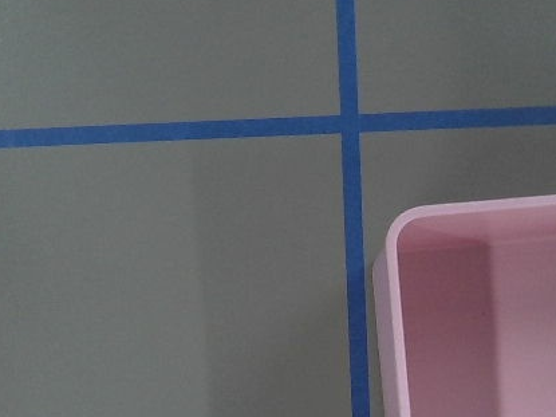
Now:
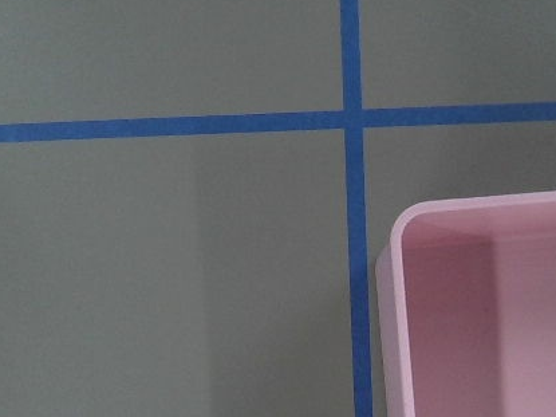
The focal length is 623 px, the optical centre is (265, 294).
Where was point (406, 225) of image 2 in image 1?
[402, 229]
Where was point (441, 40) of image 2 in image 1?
[437, 45]
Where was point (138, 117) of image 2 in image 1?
[136, 122]
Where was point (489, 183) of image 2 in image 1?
[485, 186]
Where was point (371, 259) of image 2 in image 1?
[368, 263]
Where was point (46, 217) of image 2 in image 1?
[45, 222]
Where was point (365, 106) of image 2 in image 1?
[361, 111]
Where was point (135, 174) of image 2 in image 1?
[134, 179]
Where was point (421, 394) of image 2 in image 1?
[418, 397]
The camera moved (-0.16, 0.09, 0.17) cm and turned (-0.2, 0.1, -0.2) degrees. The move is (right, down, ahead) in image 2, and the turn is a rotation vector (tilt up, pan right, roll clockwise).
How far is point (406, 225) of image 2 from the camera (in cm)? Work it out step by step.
Match in image 1: (402, 229)
Lens distortion: small
Corrected for the turn = (402, 229) rotated by (0.2, -0.1, 0.2) degrees = (401, 227)
Disparity in x = 401 - 406 = -5 px, too small to triangulate
Depth ≈ 24.9 cm
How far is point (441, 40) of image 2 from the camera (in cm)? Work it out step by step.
Match in image 1: (437, 45)
Lens distortion: small
Corrected for the turn = (437, 45) rotated by (0.2, -0.1, 0.2) degrees = (437, 43)
Disparity in x = 437 - 441 = -4 px, too small to triangulate
Depth ≈ 34.0 cm
